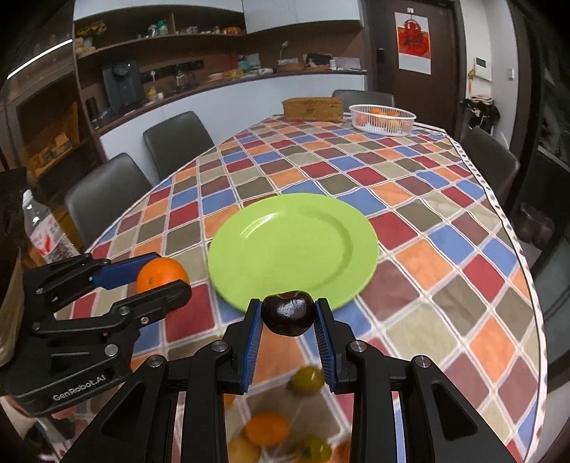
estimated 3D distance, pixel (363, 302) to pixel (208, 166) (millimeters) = 549
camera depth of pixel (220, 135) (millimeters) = 1340
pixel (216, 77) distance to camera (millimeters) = 1344
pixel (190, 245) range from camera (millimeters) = 326
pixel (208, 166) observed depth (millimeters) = 573
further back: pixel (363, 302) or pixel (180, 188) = pixel (180, 188)
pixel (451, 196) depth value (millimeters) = 354
